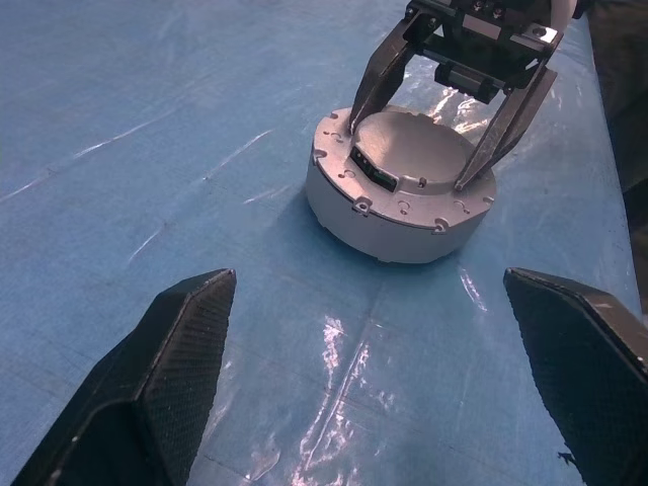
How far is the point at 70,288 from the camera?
159 millimetres

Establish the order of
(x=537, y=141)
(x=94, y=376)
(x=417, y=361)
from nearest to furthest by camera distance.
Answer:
(x=94, y=376) → (x=417, y=361) → (x=537, y=141)

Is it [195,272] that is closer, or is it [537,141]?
[195,272]

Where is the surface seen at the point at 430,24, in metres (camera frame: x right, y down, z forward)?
(0.054, -0.119, 0.206)

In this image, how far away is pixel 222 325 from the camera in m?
0.09

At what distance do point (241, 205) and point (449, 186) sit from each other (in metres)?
0.10

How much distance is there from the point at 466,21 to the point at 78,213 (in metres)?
0.21

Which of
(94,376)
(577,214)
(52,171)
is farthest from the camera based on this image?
(577,214)

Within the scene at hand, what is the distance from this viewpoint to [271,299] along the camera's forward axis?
0.17 m

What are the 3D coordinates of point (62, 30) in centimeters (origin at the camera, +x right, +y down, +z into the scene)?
(-20.1, -16.6, 29.2)

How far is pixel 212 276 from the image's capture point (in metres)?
0.09

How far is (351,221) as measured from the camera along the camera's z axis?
0.584 feet

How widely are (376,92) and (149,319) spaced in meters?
0.17

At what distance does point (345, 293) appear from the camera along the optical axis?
183 mm

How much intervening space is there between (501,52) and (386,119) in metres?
0.07

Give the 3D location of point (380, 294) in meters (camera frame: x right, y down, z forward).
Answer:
(0.024, 0.021, 0.185)

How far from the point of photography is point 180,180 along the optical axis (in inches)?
8.30

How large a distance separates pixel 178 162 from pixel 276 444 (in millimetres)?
158

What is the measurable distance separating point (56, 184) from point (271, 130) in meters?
0.12

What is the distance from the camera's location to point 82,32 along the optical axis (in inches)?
11.62

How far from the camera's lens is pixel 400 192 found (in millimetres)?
179

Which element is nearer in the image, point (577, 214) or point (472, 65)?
point (472, 65)

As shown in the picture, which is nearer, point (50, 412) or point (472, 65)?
point (50, 412)
